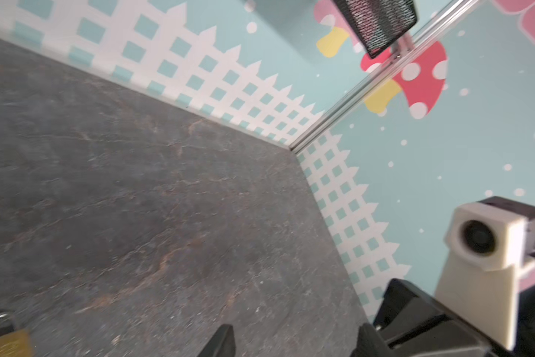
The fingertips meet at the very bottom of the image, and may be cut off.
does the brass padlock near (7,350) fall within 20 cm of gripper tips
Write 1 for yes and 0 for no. 0
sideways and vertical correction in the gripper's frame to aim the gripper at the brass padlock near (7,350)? 22.6 cm to the left, 10.4 cm down
